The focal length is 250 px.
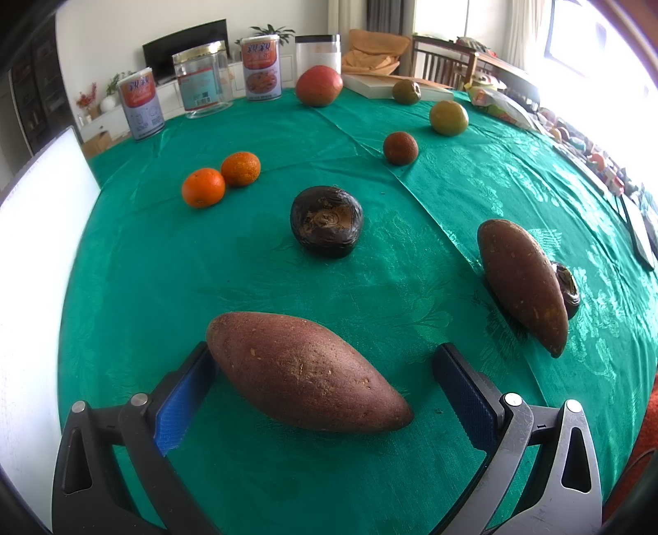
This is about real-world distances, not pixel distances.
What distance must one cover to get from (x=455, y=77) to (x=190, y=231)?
2.27 metres

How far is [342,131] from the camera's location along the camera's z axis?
256mm

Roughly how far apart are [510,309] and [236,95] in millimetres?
516

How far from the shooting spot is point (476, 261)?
146mm

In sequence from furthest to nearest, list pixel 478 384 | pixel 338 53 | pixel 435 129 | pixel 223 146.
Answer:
pixel 338 53, pixel 435 129, pixel 223 146, pixel 478 384

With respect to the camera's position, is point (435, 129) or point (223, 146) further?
point (435, 129)

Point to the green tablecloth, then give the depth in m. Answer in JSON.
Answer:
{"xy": [255, 280], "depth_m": 0.138}

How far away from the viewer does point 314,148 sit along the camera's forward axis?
0.23 metres

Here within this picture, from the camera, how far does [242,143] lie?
0.24m

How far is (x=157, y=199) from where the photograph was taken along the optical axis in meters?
0.19

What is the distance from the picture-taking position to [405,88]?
1.047ft

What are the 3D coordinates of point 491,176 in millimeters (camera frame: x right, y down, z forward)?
(178, -102, 215)

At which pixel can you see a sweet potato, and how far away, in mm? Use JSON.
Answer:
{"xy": [304, 372], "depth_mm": 75}

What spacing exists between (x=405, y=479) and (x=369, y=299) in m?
0.09

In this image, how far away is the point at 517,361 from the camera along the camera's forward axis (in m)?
0.10

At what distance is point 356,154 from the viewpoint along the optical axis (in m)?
0.22

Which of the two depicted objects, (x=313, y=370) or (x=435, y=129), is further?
(x=435, y=129)

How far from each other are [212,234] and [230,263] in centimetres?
3.2

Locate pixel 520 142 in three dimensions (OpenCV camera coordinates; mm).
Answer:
(344, -229, 306)
